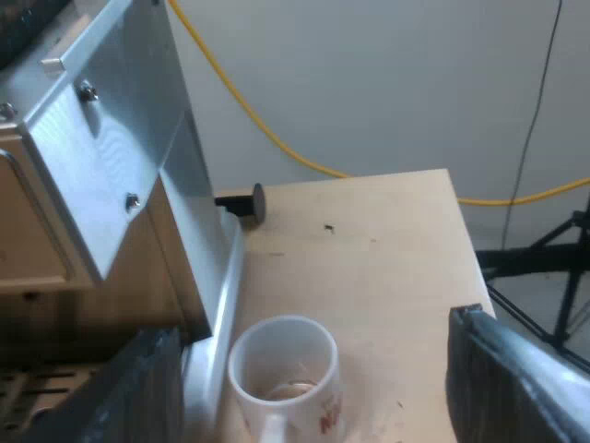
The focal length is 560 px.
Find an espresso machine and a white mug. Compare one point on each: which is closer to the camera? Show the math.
Espresso machine: at (135, 185), depth ≈ 35.4 cm
White mug: at (283, 371), depth ≈ 48.0 cm
Depths: 35.4 < 48.0
Closer: espresso machine
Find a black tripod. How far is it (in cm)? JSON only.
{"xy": [541, 257], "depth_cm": 155.6}
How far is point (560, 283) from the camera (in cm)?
155.6
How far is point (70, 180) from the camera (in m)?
0.276
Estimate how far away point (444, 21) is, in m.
1.026
